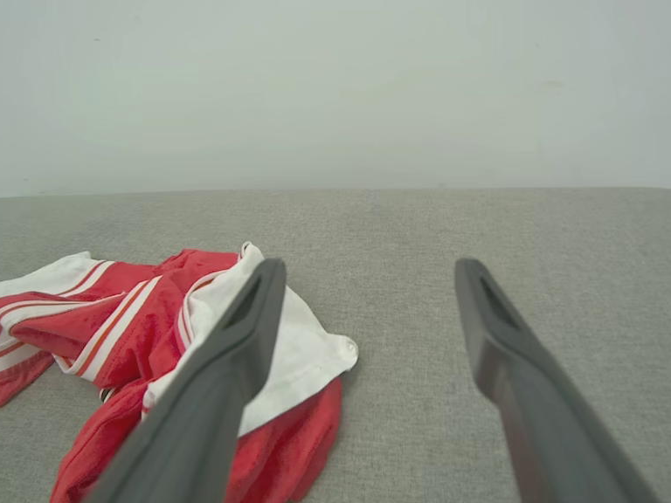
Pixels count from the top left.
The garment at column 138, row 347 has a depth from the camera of 0.26 m.
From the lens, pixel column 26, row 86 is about 0.70 m away.
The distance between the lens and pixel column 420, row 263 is 0.36 m.
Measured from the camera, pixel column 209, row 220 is 0.46 m away.
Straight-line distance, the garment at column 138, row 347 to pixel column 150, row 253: 0.17 m.
